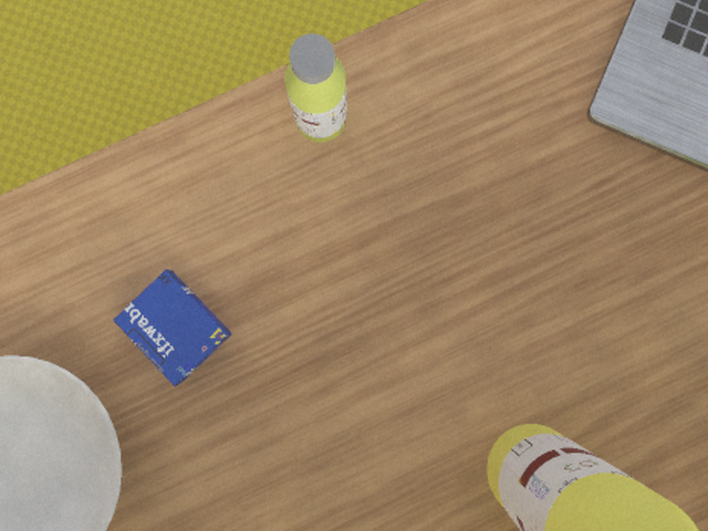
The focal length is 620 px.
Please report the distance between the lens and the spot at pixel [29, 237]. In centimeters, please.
53.1 cm

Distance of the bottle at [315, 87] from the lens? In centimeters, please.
42.2 cm

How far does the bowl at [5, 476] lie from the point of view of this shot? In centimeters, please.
51.6 cm

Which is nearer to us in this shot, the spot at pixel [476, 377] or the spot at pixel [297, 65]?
The spot at pixel [297, 65]

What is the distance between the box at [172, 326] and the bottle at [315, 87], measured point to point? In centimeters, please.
22.9 cm

